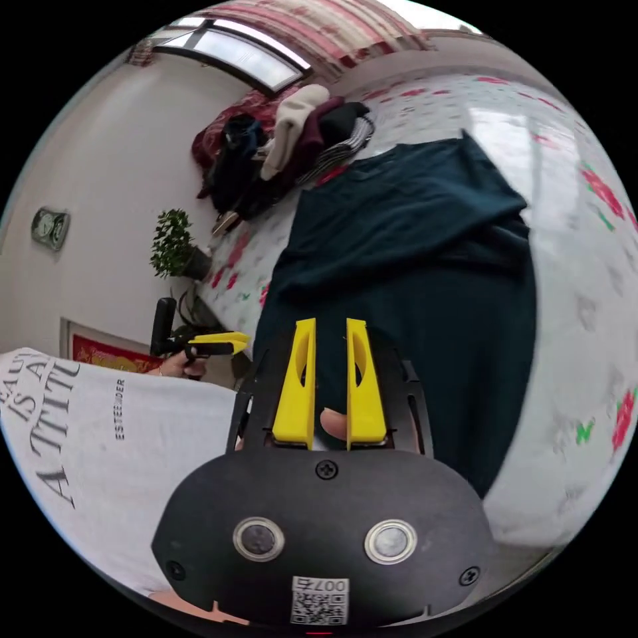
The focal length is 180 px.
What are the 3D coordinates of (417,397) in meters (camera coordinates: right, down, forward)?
(0.040, 0.030, 0.069)

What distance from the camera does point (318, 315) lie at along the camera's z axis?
0.297 m

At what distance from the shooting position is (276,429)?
6.0 cm

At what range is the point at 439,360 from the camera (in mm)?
170

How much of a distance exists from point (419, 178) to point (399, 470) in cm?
37.5

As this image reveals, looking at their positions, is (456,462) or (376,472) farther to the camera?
(456,462)

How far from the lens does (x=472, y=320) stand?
0.512 feet

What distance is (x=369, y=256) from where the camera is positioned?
251 millimetres

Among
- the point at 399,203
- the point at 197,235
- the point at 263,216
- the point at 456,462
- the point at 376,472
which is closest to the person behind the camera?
the point at 376,472

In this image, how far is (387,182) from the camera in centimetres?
27.6

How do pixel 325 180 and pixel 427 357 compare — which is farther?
pixel 325 180

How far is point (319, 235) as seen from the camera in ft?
1.132

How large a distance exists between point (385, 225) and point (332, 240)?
0.338 ft

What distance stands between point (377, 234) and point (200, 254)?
1010mm

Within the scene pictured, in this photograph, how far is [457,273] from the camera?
17.5 cm

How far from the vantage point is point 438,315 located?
183mm

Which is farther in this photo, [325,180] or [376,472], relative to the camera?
[325,180]

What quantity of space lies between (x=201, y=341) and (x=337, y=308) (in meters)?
0.242

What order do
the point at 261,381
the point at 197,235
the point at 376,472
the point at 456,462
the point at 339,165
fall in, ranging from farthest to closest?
the point at 197,235
the point at 339,165
the point at 456,462
the point at 261,381
the point at 376,472

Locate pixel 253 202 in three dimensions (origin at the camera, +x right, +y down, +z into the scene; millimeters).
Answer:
(-271, -496, 628)

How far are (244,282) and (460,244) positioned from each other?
558 mm

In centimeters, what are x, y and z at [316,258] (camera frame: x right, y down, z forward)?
(-0.9, -12.6, 33.5)

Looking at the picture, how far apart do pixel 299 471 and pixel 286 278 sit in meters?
0.365
